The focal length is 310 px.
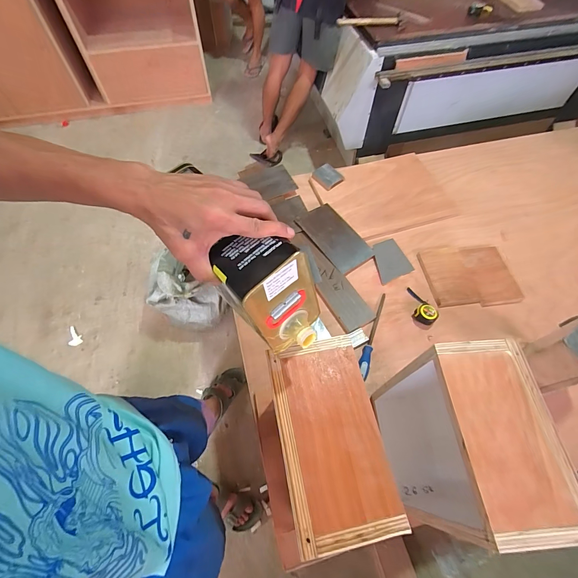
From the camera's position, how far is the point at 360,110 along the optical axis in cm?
152.0

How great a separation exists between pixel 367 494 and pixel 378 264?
777mm

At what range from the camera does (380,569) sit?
98.7 cm

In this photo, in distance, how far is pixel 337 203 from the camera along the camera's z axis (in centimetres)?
116.0

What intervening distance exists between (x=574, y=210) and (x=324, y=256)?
968mm

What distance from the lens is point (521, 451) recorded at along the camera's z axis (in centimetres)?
42.0

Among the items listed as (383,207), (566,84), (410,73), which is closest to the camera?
(383,207)

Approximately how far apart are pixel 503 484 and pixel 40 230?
204.8cm

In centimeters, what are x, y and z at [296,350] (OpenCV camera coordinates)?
(1.1, 9.7, 48.7)

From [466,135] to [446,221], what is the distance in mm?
933

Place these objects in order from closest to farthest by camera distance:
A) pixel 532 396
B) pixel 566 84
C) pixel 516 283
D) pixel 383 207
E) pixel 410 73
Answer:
pixel 532 396 → pixel 516 283 → pixel 383 207 → pixel 410 73 → pixel 566 84

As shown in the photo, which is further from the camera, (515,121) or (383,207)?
(515,121)

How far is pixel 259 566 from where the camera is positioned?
1.04 meters

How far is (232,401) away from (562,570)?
120.5 cm

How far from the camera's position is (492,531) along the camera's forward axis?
381mm

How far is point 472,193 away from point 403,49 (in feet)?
2.23

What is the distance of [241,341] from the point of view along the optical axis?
37.17 inches

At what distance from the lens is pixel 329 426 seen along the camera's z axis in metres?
0.44

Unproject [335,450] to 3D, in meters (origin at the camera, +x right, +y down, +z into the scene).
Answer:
(0.063, 0.221, 0.425)

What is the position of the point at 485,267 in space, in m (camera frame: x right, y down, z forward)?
(0.650, -0.072, 1.028)

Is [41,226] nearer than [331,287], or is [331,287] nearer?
[331,287]

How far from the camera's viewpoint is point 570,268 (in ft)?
3.37

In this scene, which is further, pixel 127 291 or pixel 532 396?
pixel 127 291
